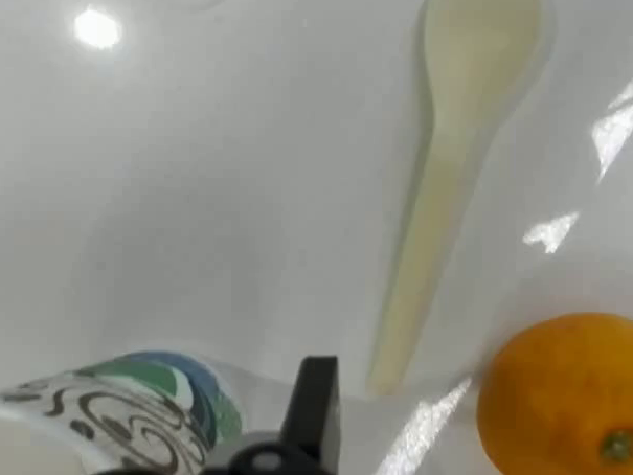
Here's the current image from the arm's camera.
Of the point at (266, 188) and the point at (304, 474), which one is farther from the camera? Answer: The point at (266, 188).
The point at (178, 125) — depth? Answer: 10.7 inches.
Please tell me the depth of the pale yellow spoon near (477, 47) as seen from the camera. Answer: 9.9 inches.
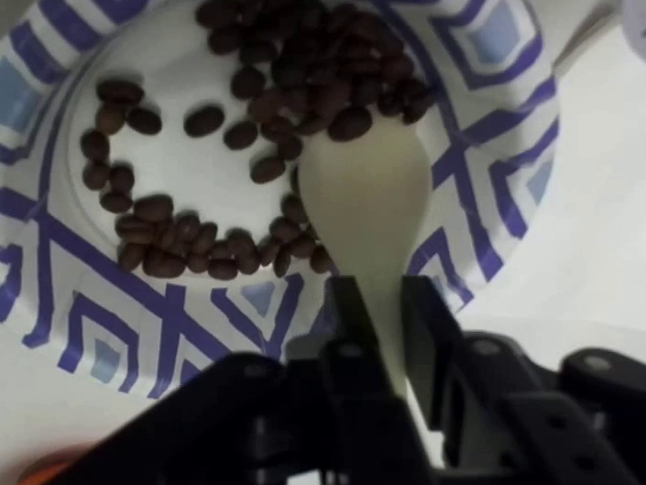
Of the point at (494, 23) and the pale spoon near (366, 192), which one is farther from the camera? Answer: The pale spoon near (366, 192).
The point at (328, 340) — depth? Answer: 5.3 inches.
Please tell me the depth of the bowl near (100, 311) as seen from the camera. Answer: 7.9 inches.
